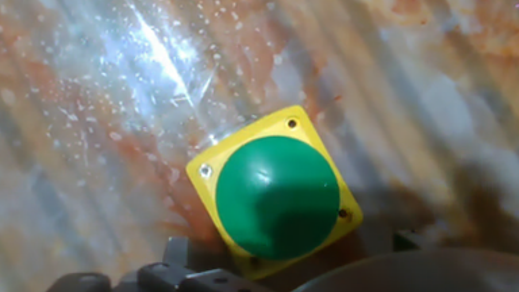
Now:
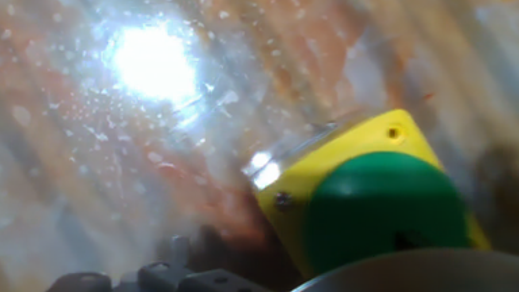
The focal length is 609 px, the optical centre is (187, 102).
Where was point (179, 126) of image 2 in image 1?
[135, 112]
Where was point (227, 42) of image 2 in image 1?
[178, 45]
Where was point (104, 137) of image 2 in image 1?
[75, 117]
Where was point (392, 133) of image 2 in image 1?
[291, 123]
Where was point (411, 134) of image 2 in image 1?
[305, 125]
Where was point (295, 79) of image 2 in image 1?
[231, 78]
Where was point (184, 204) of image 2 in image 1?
[136, 175]
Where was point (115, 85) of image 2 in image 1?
[85, 76]
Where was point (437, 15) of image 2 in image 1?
[348, 33]
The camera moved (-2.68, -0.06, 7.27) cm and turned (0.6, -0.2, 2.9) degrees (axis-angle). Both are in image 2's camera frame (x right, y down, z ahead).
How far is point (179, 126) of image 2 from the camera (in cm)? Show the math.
Same point in image 1: (135, 112)
Lens distortion: small
Without the rotation = (135, 112) rotated by (-0.6, 0.2, -2.9) degrees = (138, 121)
Shift in x = 138 − 179 = -41 px
Pixels from centre = 138 − 187 = -49 px
Depth = (focal length × move right − pixels from centre × move ahead) ÷ shift = (609 × (-2.68) − (-49) × 7.27) ÷ (-41) = (-1632.12 − (-356.23)) ÷ (-41) = -1275.89 ÷ (-41) = 31.1 cm
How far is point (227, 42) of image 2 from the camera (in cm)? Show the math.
Same point in image 1: (178, 45)
Lens distortion: small
Without the rotation = (178, 45) rotated by (-0.6, 0.2, -2.9) degrees = (177, 52)
Shift in x = 177 − 227 = -50 px
Pixels from centre = 177 − 187 = -10 px
Depth = (focal length × move right − pixels from centre × move ahead) ÷ shift = (609 × (-2.68) − (-10) × 7.27) ÷ (-50) = (-1632.12 − (-72.7)) ÷ (-50) = -1559.42 ÷ (-50) = 31.2 cm
